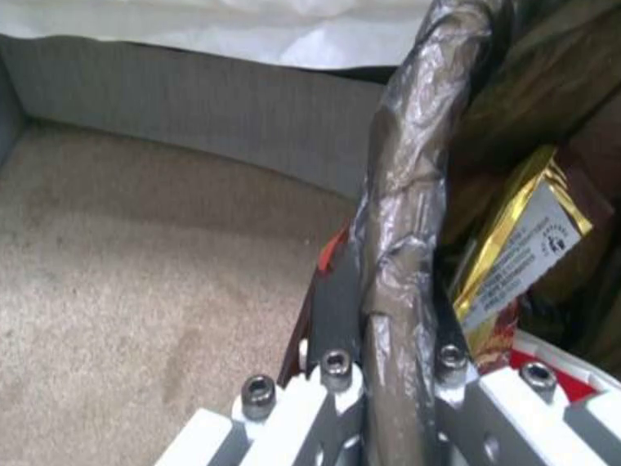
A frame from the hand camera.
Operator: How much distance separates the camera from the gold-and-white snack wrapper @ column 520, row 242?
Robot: 202 mm.
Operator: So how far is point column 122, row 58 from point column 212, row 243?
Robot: 213 mm.
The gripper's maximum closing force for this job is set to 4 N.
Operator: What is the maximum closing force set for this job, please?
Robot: 4 N
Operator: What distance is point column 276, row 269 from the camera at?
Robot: 531 mm.
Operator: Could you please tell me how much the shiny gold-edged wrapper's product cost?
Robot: Sorry, the photo can't show its price.
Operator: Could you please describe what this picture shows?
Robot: A gripper with white and black parts is holding a twisted, translucent dark plastic bag above a speckled beige surface, with shiny wrappers and other packaging on the right.
